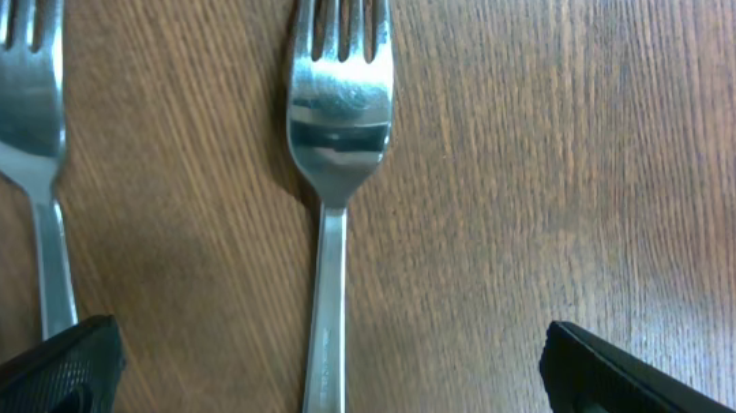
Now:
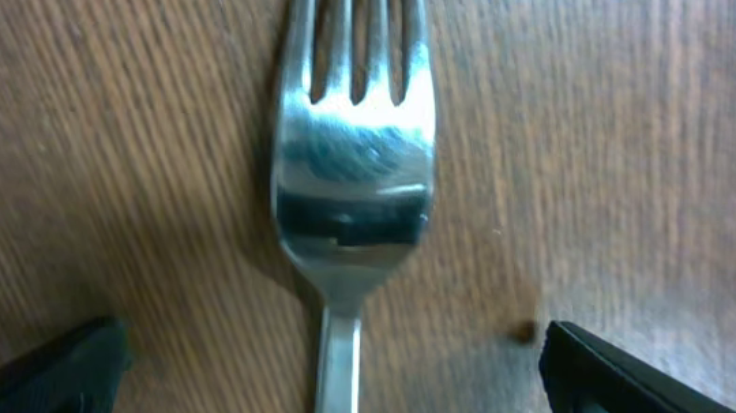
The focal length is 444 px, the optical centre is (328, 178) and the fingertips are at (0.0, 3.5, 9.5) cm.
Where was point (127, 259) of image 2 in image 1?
[182, 176]
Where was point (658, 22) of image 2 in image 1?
[553, 7]
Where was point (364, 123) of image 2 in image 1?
[348, 75]
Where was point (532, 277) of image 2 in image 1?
[470, 191]
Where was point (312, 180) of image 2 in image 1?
[314, 114]
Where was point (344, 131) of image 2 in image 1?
[334, 81]
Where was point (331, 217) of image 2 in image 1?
[325, 135]
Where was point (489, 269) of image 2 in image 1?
[439, 184]
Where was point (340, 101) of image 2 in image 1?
[332, 59]
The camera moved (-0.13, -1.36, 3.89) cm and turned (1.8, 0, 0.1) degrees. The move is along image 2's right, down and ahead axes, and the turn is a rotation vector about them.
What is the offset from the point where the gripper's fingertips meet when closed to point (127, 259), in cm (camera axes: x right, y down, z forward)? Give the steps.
In image 1: (182, 176)
Lens distortion: small
Corrected for the turn = (182, 176) rotated by (-1.8, 0, -0.1) degrees = (182, 190)
Shift in y = 190 - 259 = -69 px
Pixels from centre = 190 - 178 = 12 px
Depth = (focal length × move down - pixels from centre × move ahead) / shift = (444 × (-1.36) - 12 × 3.89) / (-69) = (-603.84 - 46.68) / (-69) = -650.52 / (-69) = 9.4 cm
Right of the camera = (x - centre x) × depth / focal length = (127 - 328) × 9.4 / 444 = -4.3 cm
Down from the camera = (y - centre y) × depth / focal length = (259 - 178) × 9.4 / 444 = 1.7 cm
Offset = (right, down, depth) - fingertips = (-4.3, 1.7, 9.4) - (0.0, 3.5, 9.5) = (-4.3, -1.8, -0.1) cm
If I closed now, would that point be between the fingertips? maybe
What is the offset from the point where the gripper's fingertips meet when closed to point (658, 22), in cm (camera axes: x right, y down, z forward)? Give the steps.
In image 1: (553, 7)
Lens distortion: small
Corrected for the turn = (553, 7) rotated by (-1.8, 0, -0.1) degrees = (550, 22)
Shift in x = 550 - 658 = -108 px
Pixels from centre = 550 - 328 = 222 px
Depth = (focal length × move right - pixels from centre × move ahead) / shift = (444 × (-0.13) - 222 × 3.89) / (-108) = (-57.72 - 863.58) / (-108) = -921.3 / (-108) = 8.5 cm
Right of the camera = (x - centre x) × depth / focal length = (658 - 328) × 8.5 / 444 = 6.3 cm
Down from the camera = (y - centre y) × depth / focal length = (22 - 178) × 8.5 / 444 = -3.0 cm
Offset = (right, down, depth) - fingertips = (6.3, -3.0, 8.5) - (0.0, 3.5, 9.5) = (6.3, -6.5, -1.0) cm
If I closed now, would that point be between the fingertips? no
